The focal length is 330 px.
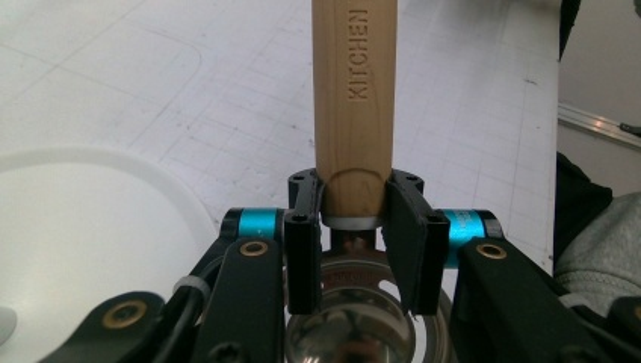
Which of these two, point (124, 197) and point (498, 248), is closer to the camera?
point (498, 248)

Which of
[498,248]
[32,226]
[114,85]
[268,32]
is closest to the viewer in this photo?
[498,248]

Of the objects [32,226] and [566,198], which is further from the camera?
[566,198]

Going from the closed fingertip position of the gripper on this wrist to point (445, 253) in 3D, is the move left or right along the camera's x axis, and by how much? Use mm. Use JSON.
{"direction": "right", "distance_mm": 18}

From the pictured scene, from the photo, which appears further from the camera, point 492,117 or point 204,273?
point 492,117

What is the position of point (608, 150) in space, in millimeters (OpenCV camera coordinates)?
(816, -88, 923)

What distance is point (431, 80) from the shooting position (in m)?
0.27

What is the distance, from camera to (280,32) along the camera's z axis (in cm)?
29.1

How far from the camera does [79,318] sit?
0.497 feet

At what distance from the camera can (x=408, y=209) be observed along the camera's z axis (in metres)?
0.08

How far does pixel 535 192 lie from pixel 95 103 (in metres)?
0.31

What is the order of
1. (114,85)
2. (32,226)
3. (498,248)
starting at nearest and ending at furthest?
(498,248) < (32,226) < (114,85)

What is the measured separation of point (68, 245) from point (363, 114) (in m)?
0.17

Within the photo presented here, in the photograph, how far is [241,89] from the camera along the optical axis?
0.25 m

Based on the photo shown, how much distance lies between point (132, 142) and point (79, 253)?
0.265 feet

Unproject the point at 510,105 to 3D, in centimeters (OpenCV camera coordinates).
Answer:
(15.2, -6.1, 26.2)

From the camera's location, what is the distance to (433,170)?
0.22 metres

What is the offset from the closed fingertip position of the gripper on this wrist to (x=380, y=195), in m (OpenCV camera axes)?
(0.008, -0.003, -0.017)

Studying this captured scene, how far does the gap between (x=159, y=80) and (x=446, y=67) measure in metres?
0.23

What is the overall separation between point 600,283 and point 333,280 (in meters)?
0.25

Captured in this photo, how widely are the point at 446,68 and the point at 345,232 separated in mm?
237

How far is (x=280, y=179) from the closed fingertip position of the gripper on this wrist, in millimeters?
105

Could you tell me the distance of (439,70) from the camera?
279 millimetres

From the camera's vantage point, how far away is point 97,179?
19.1 cm

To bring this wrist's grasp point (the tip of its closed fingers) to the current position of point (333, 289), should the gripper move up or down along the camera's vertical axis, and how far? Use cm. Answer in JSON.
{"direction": "down", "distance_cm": 2.2}

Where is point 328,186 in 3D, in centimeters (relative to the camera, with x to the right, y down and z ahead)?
(0.2, 0.1, 9.4)

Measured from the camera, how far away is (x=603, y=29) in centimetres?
87.3
